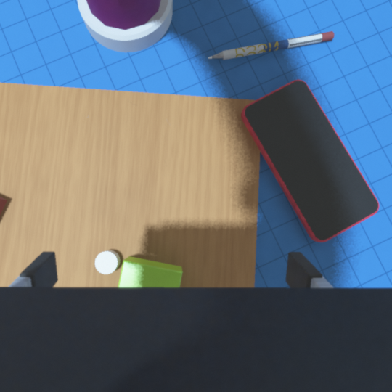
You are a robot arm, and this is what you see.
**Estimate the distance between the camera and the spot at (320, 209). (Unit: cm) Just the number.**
27.3

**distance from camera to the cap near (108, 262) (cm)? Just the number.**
24.9

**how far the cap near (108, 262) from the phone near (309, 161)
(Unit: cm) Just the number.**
20.4

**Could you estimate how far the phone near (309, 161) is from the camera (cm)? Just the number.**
27.7

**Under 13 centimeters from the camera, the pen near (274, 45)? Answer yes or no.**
no

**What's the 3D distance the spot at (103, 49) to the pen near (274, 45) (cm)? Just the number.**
16.7

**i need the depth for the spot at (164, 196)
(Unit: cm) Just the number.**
27.2

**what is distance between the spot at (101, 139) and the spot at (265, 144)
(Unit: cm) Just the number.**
15.4

